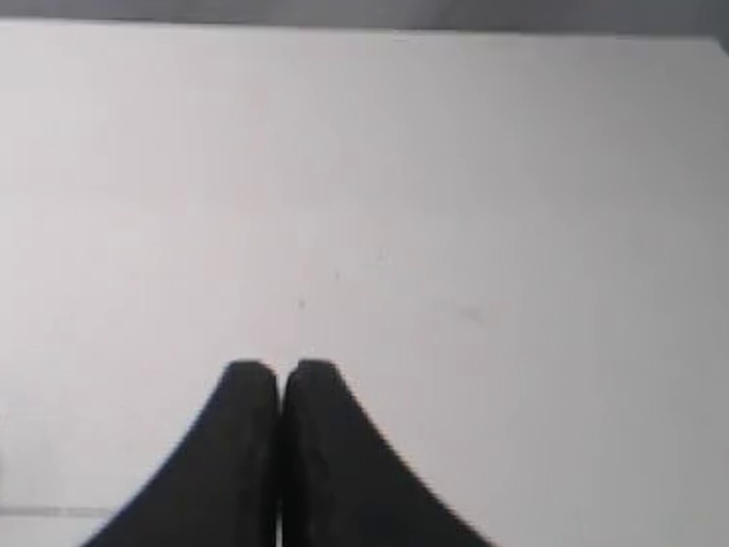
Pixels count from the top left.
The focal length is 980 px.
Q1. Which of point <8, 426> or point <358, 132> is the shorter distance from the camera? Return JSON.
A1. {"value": "point <8, 426>"}

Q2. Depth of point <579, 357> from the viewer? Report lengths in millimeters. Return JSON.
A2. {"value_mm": 444}

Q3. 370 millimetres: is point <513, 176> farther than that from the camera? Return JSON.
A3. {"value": true}

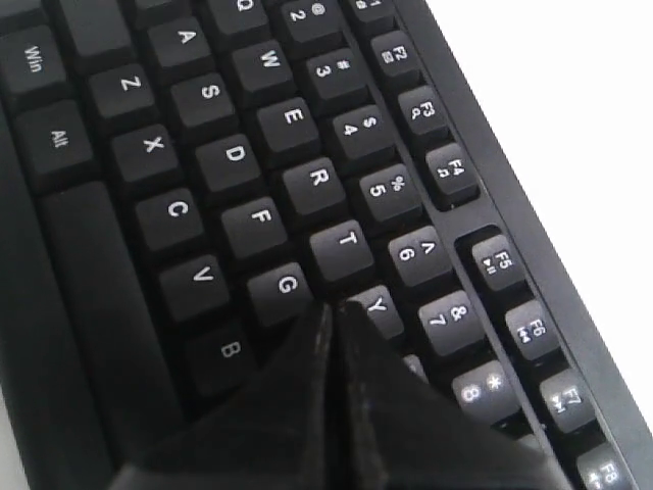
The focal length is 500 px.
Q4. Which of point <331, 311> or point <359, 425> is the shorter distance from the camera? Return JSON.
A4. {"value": "point <359, 425>"}

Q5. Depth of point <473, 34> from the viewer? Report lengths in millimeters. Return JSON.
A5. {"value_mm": 180}

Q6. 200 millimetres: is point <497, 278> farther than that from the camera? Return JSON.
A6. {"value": false}

